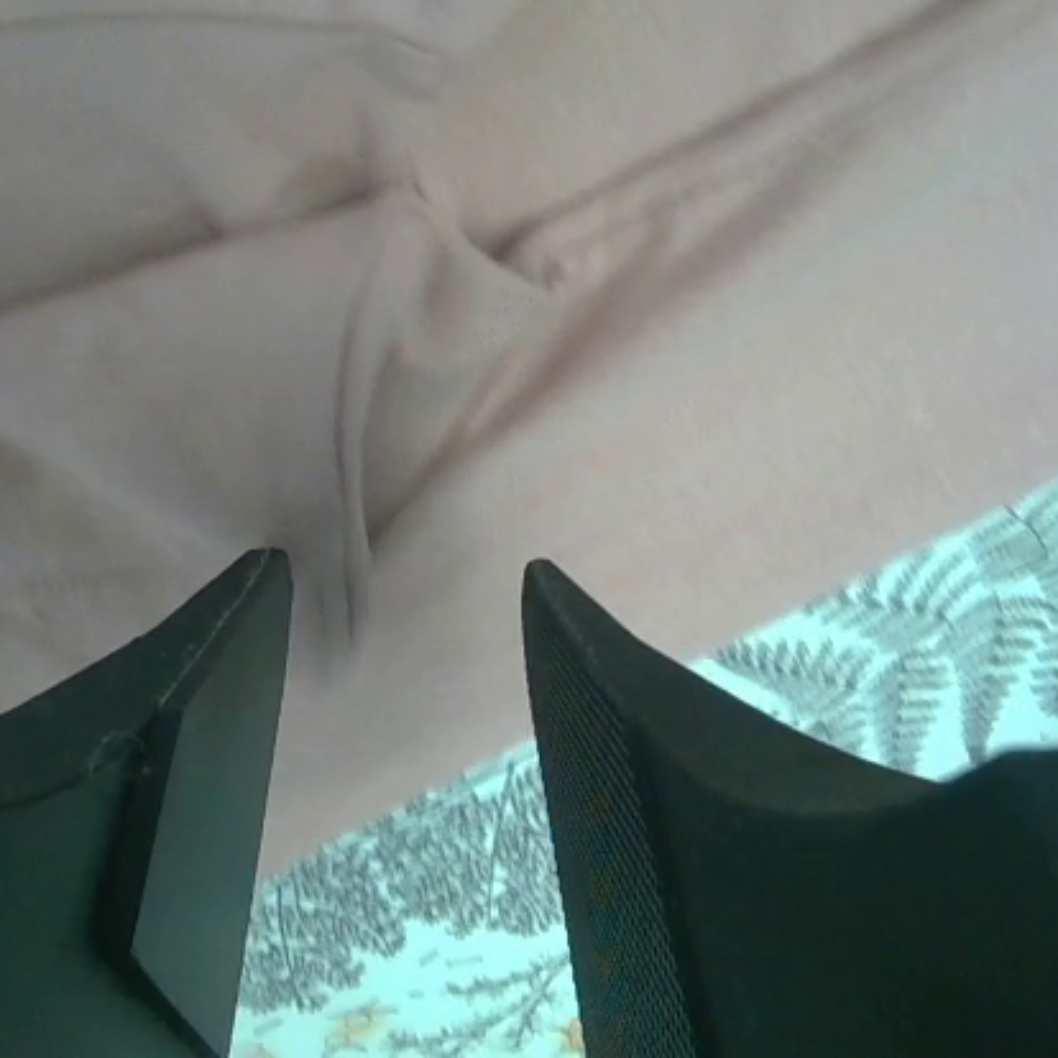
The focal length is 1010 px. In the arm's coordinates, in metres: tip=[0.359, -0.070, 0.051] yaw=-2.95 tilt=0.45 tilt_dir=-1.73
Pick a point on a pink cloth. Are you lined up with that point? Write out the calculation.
Pink cloth: pixel (678, 215)
Going straight down, the gripper lands at: (374, 490)
Error right in the image ≈ 0.052 m
Error up in the image ≈ 0.044 m
Image right, in the arm's axes = (cos(yaw), sin(yaw)) = (cos(-2.95), sin(-2.95)) = (-0.982, -0.190)
Image up, in the arm's axes = (-sin(yaw), cos(yaw)) = (0.190, -0.982)
Move = error right × image right + error up × image up = 0.052 × (-0.982, -0.190) + 0.044 × (0.190, -0.982) = (-0.043, -0.053) m
Goal = tip + move = (0.359, -0.070) + (-0.043, -0.053) = (0.316, -0.123) m
Length of the move = √((-0.043)² + (-0.053)²) = 0.068 m
Lined up (within 0.02 m)? 0.068 ≥ 0.02, so no
